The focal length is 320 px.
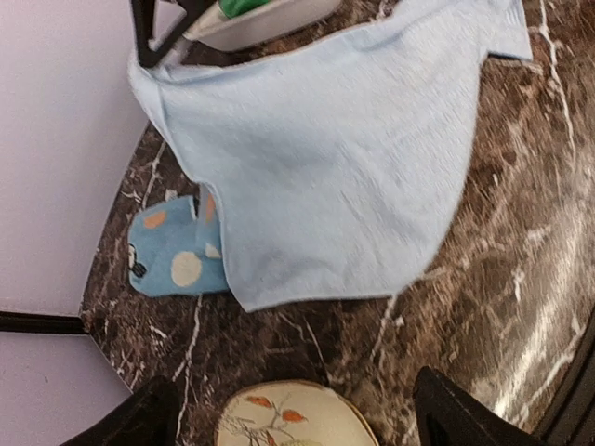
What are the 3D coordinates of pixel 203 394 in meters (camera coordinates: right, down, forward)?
(-0.111, 0.219, 0.359)

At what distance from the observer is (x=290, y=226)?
320 mm

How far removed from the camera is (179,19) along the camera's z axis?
0.612ft

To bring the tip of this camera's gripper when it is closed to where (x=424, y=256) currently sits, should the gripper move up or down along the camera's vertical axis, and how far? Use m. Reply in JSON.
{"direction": "up", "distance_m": 0.024}

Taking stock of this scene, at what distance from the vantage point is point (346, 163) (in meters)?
0.305

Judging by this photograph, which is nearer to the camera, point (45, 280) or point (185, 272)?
point (185, 272)

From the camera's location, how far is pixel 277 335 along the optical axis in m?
0.331

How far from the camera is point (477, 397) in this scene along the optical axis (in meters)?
0.223

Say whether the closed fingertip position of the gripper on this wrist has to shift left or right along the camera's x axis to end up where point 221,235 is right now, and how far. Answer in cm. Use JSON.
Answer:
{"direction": "left", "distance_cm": 7.4}

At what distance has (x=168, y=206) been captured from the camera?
1.413 feet

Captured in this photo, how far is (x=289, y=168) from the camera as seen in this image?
308mm

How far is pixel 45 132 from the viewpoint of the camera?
1.361ft

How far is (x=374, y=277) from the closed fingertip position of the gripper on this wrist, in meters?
0.210

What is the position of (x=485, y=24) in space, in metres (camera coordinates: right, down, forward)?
(0.232, -0.236, 0.276)

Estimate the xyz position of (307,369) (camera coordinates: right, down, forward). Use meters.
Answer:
(0.018, 0.150, 0.306)

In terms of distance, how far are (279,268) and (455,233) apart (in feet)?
0.586

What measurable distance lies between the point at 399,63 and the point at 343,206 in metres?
0.178

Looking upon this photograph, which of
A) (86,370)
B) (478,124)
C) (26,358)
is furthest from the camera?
(86,370)

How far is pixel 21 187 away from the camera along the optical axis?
41.1 cm

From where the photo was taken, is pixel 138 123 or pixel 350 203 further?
pixel 138 123

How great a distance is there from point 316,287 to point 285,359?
0.087 metres

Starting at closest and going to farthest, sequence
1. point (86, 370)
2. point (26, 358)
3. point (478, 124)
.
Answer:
point (478, 124) < point (26, 358) < point (86, 370)

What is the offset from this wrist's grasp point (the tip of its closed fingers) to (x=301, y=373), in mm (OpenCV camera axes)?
(10, 101, 216)

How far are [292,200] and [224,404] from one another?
0.259 metres

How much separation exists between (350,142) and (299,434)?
304 mm

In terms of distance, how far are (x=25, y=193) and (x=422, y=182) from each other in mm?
600
